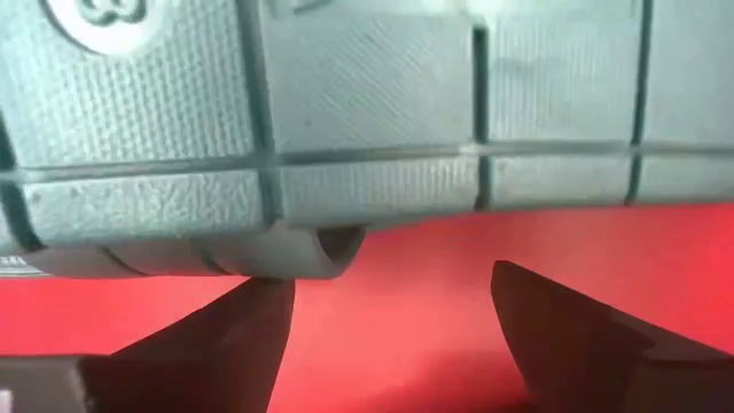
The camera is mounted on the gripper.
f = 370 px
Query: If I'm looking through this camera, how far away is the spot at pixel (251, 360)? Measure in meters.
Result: Around 0.073 m
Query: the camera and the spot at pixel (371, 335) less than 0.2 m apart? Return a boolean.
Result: True
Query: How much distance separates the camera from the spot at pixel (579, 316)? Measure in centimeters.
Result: Around 7.1 cm
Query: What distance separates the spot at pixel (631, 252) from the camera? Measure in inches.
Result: Around 5.3 in
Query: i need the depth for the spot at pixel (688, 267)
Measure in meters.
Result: Around 0.134 m
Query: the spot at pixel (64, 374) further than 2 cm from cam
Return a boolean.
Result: True
